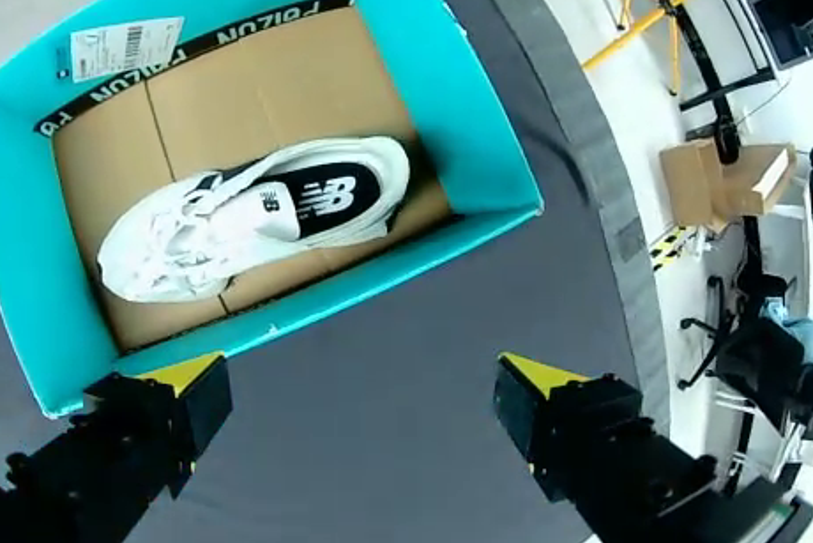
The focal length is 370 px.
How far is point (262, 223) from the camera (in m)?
0.268
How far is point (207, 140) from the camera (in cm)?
35.0
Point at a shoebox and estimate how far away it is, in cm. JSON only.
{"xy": [273, 41], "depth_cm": 36.3}
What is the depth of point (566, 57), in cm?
43.8
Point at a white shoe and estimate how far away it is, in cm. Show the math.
Position in the image: (218, 223)
Edges: (237, 169), (269, 261)
Span in pixels = √((269 − 237)² + (261 − 169)²) = 97 px
Physical span ≈ 7.3 cm
Distance = focal length × physical span / span in pixels = 370 × 7.3 / 97 = 27.8 cm
